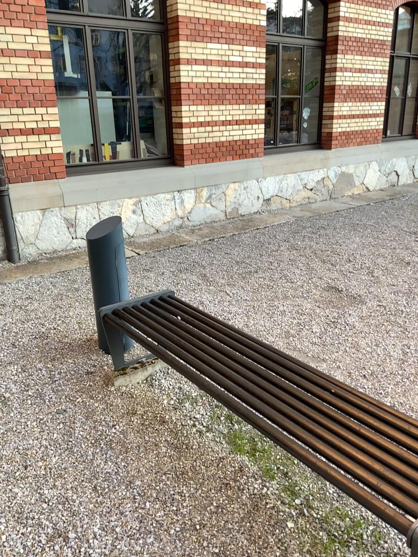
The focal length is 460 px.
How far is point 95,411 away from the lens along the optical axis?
266 centimetres

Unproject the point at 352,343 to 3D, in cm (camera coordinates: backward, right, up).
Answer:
(-342, 107, -53)

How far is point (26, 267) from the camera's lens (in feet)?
16.1

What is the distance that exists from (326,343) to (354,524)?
1.65 metres

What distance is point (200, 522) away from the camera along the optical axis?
1934 mm

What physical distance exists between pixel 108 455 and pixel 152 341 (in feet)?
1.97

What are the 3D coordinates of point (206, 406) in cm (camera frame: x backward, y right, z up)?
(-271, -1, -79)

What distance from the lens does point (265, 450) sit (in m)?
2.33

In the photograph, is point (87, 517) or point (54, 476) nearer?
point (87, 517)

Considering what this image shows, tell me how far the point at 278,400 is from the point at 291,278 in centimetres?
288

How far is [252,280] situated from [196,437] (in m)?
2.43

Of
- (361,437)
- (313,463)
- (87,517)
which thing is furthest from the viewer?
(87,517)

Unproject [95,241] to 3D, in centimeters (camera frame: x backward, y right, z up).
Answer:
(-305, -74, 20)

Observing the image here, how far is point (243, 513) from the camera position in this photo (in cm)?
197

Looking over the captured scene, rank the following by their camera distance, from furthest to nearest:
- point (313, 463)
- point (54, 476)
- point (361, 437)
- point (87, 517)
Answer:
point (54, 476), point (87, 517), point (361, 437), point (313, 463)

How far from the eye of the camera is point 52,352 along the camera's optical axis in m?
3.29

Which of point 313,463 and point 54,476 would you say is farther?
point 54,476

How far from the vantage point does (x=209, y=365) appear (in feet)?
7.24

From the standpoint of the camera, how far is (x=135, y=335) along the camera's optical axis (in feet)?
8.38

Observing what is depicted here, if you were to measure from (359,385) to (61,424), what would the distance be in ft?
5.89

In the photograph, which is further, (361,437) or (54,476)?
(54,476)

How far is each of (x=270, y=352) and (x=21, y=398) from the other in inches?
61.0

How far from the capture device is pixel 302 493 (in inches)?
80.8
